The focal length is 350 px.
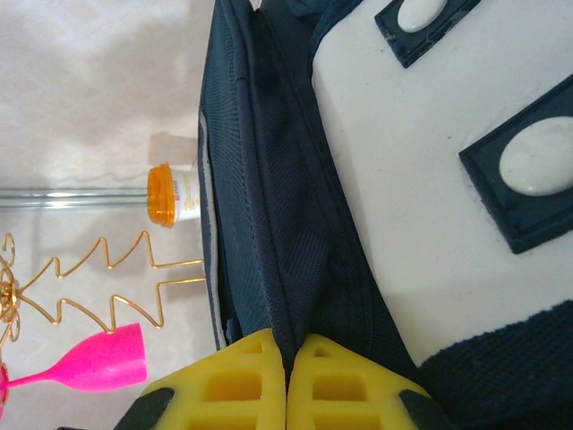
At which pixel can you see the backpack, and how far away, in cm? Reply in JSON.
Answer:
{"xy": [269, 224], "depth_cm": 9.1}

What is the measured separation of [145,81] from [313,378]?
1.746 ft

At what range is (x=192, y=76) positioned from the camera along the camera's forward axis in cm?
51.7

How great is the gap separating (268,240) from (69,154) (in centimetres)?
65.3

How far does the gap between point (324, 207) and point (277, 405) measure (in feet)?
0.18

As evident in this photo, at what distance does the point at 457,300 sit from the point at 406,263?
1.4 centimetres

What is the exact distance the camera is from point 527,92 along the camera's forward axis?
62 mm

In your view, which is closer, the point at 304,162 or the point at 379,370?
the point at 379,370

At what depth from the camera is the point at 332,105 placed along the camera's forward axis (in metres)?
0.11

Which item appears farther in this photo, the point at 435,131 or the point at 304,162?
the point at 304,162

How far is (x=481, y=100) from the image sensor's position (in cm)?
6.9

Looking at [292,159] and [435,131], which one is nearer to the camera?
[435,131]

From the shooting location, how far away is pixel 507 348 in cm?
6.2

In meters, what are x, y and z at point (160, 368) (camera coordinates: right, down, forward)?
(-0.243, 0.291, 0.678)

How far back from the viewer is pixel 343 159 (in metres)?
0.10

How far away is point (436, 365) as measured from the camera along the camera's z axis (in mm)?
75

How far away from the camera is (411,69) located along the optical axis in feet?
0.28

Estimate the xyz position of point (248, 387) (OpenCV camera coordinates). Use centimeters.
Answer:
(-0.8, 3.4, 7.1)
